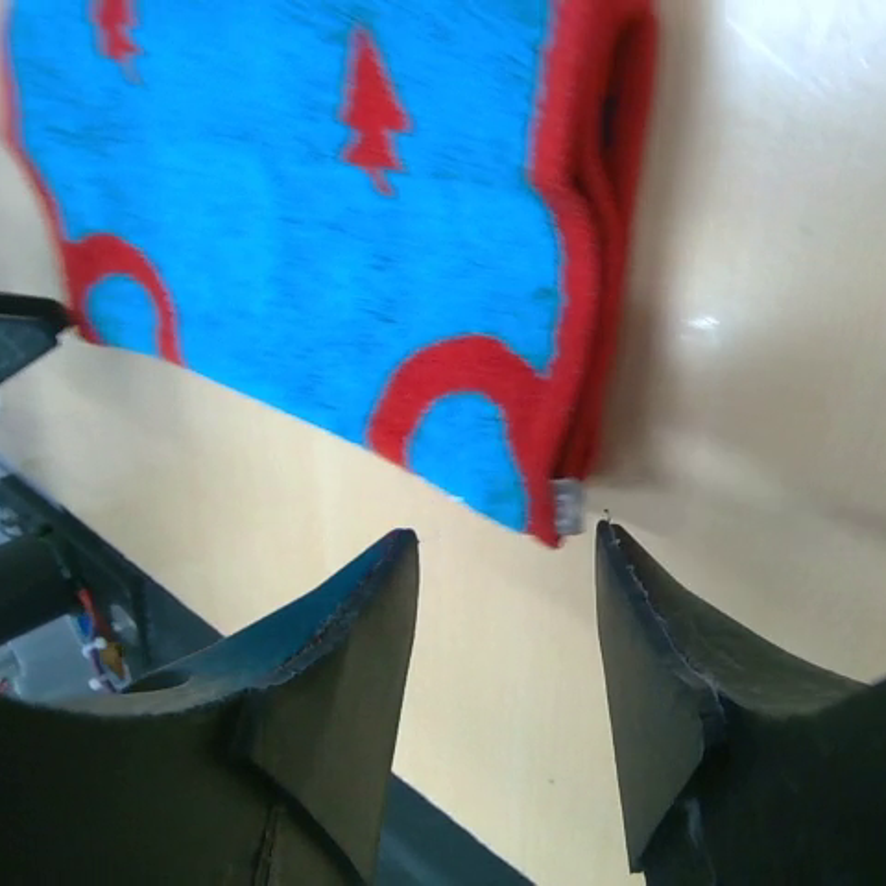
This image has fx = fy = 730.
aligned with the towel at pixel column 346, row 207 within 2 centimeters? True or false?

false

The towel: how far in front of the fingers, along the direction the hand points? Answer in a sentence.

To be level with the towel, the gripper must still advance 9.3 centimeters.

